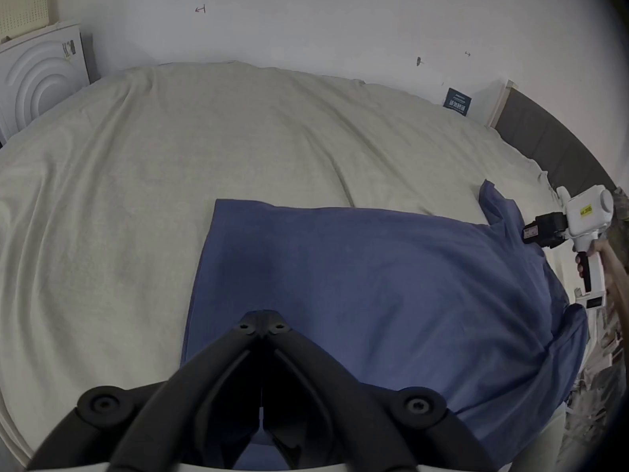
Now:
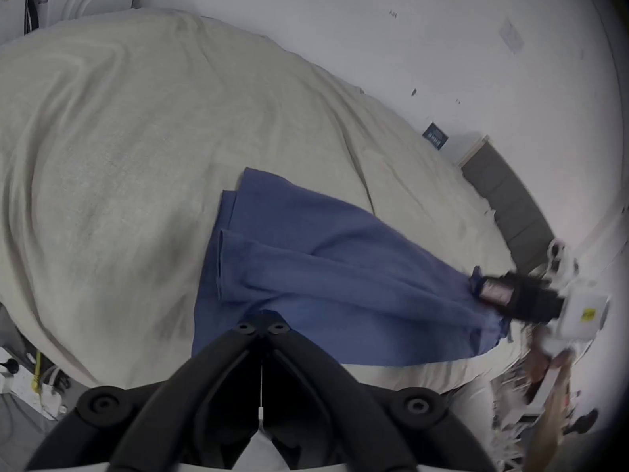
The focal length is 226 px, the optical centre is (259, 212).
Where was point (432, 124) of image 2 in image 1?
[450, 89]
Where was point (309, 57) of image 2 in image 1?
[289, 65]
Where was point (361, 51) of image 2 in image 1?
[343, 36]
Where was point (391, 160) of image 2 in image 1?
[427, 196]
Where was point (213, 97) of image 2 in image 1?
[129, 237]
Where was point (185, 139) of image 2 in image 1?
[95, 350]
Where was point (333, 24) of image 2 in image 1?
[300, 18]
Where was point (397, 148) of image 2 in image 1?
[428, 158]
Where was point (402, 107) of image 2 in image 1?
[411, 83]
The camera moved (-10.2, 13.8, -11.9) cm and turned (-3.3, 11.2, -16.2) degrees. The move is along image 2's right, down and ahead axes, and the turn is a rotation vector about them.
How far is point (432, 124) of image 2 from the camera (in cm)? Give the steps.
In image 1: (450, 89)
Lens distortion: too large to triangulate
Depth ≈ 101.7 cm
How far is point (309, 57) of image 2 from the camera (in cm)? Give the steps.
In image 1: (289, 65)
Lens distortion: too large to triangulate
Depth ≈ 94.5 cm
